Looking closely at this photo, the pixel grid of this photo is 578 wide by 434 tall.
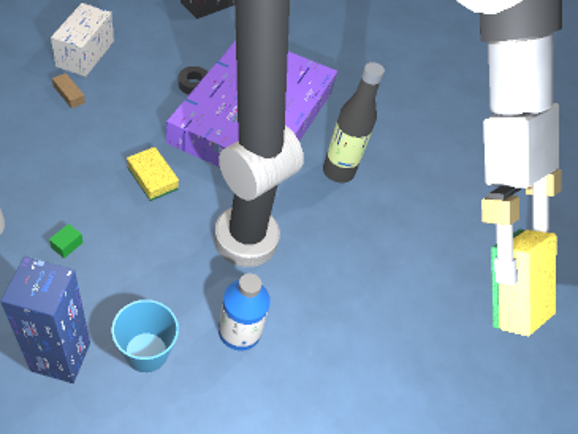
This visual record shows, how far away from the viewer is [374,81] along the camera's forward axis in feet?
3.30

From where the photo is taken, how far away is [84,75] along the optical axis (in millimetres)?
1230

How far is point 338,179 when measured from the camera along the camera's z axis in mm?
1164

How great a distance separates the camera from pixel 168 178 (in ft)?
3.53

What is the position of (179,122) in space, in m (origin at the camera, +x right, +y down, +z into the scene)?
(-0.194, -0.166, 1.119)

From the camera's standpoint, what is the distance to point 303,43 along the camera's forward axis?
1.39 metres

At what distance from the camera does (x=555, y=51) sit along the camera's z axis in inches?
58.92

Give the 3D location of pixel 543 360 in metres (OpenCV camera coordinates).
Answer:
(0.383, 0.220, 1.017)

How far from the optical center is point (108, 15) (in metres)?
1.25

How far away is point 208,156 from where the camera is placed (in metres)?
1.14

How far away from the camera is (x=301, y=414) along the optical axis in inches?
35.22

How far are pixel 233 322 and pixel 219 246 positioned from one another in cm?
17.7

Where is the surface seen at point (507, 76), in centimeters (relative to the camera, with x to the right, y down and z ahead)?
(18.1, -11.7, 57.4)
